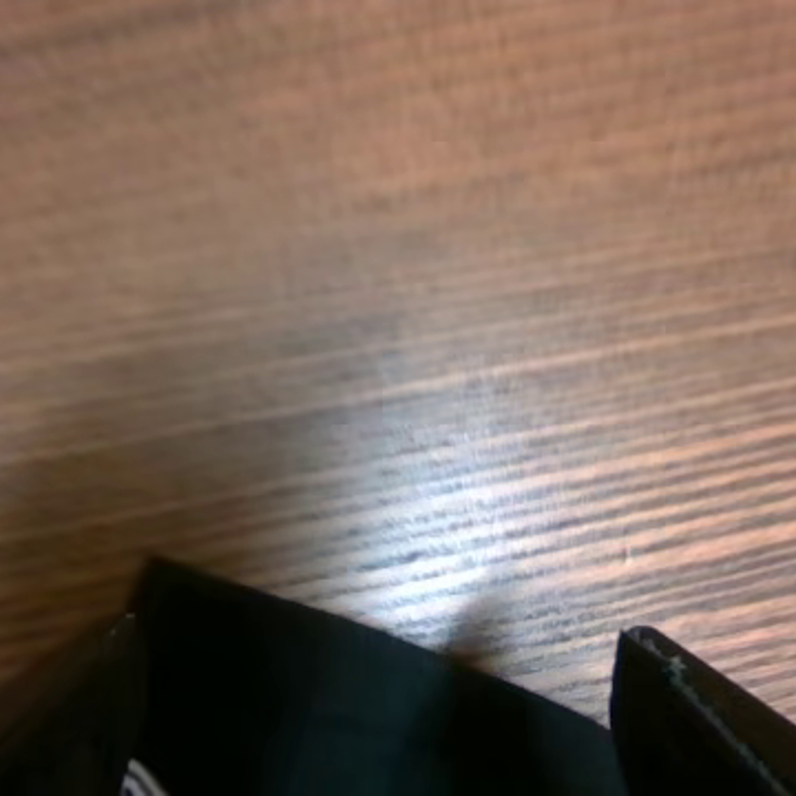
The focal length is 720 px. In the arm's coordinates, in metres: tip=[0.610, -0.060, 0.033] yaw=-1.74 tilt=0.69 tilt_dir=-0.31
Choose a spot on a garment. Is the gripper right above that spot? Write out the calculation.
Garment: pixel (228, 695)
Where the gripper would land: (356, 630)
Error right in the picture ≈ -0.022 m
Error up in the picture ≈ -0.011 m
Picture right, in the arm's axes = (cos(yaw), sin(yaw)) = (cos(-1.74), sin(-1.74)) = (-0.168, -0.986)
Picture up, in the arm's axes = (-sin(yaw), cos(yaw)) = (0.986, -0.168)
Move = error right × picture right + error up × picture up = -0.022 × (-0.168, -0.986) + (-0.011) × (0.986, -0.168) = (-0.007, 0.024) m
Target = tip + move = (0.610, -0.060) + (-0.007, 0.024) = (0.603, -0.036) m
Distance to move = √((-0.007)² + 0.024²) = 0.025 m
Lined up (within 0.02 m)? 0.025 ≥ 0.02, so no
